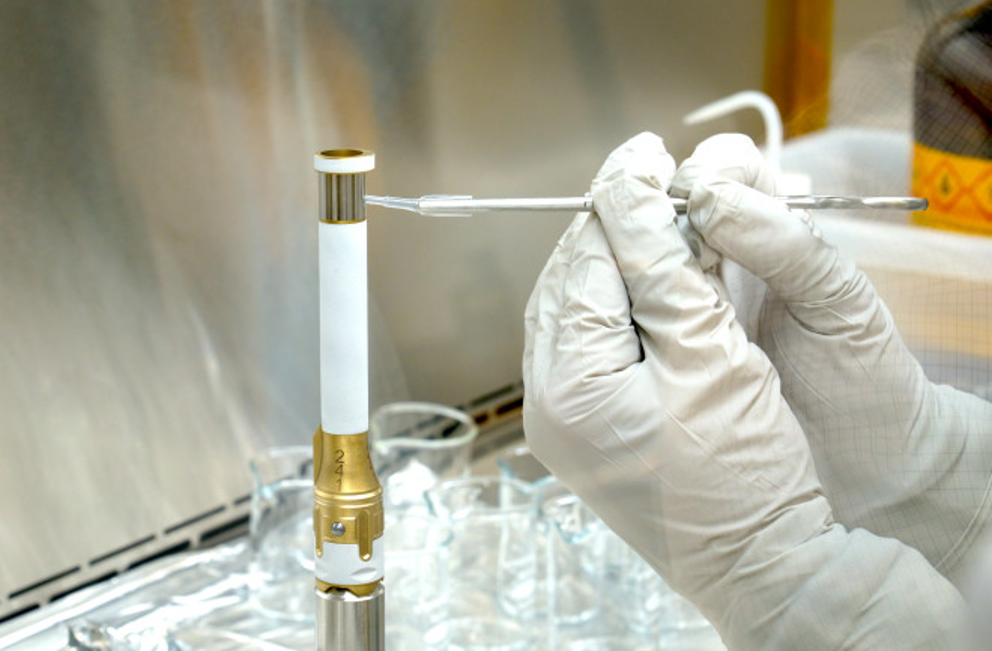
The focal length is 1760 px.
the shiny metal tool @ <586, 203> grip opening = 0.4 cm
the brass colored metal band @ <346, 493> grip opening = 2.1 cm
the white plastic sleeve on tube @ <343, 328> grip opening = 1.4 cm
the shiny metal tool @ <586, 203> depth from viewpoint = 53.8 cm
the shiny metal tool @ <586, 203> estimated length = 17.1 cm
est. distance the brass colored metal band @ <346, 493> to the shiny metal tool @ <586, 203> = 11.7 cm
